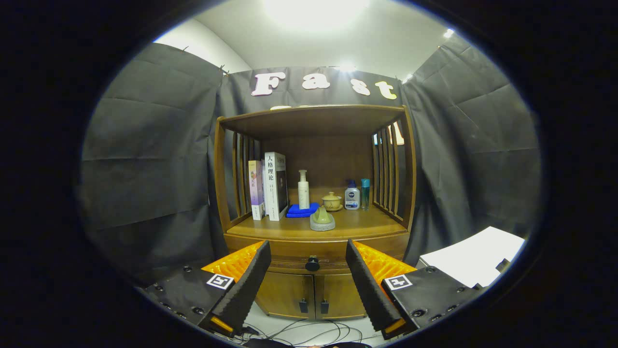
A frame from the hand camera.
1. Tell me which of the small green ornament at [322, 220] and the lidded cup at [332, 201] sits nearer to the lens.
small green ornament
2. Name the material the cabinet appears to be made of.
Wood
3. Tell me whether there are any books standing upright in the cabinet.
Yes, there are.
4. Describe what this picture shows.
A fisheye view shows two gripper jaws in front of an open cabinet holding books, bottles and small ornaments, with dark cloth hung around it and large letters above.
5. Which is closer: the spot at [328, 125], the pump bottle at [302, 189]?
spot at [328, 125]
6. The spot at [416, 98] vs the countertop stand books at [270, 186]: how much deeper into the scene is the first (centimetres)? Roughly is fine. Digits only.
60
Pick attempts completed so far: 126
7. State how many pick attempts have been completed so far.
126 pick attempts
